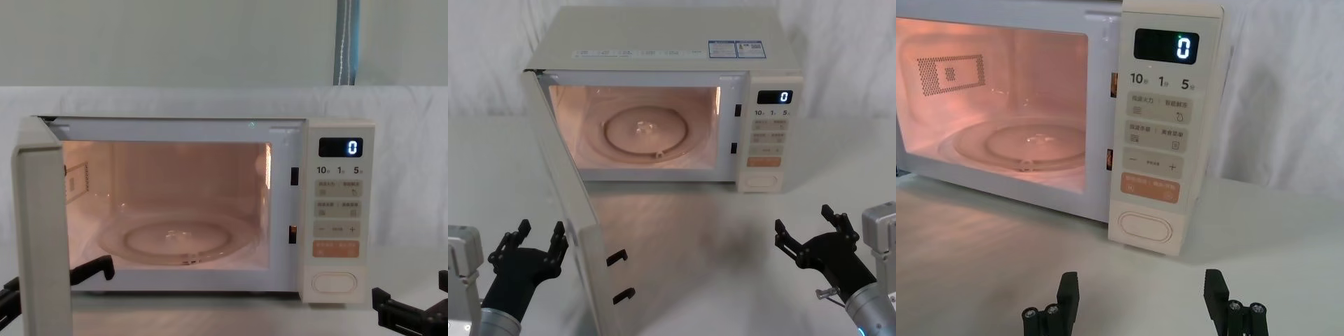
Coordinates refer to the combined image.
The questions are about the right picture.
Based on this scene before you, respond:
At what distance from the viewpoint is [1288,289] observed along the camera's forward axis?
0.321 metres

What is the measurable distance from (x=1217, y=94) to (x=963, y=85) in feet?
1.468

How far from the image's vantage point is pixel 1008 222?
0.391 m

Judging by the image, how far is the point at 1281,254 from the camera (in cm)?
37.1

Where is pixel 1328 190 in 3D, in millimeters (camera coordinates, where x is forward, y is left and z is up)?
(579, -386, -42)

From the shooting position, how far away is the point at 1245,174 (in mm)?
620

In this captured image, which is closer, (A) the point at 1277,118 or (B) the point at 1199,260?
(B) the point at 1199,260

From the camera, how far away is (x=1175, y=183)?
302 millimetres

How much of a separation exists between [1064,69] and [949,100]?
21.3cm

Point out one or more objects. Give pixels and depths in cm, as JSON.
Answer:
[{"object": "control panel", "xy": [1143, 226], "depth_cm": 33.3}, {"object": "orange key", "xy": [1150, 185], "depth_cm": 31.1}]

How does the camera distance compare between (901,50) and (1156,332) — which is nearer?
(1156,332)

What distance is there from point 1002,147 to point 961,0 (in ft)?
0.732

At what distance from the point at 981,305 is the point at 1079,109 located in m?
0.433

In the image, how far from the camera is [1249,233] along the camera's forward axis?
15.98 inches

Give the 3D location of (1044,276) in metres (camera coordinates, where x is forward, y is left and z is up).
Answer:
(0.315, 0.075, -0.108)

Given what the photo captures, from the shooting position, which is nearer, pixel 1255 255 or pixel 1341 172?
pixel 1255 255

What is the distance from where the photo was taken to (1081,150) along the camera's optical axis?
0.481 m

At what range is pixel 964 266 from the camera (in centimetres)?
32.0
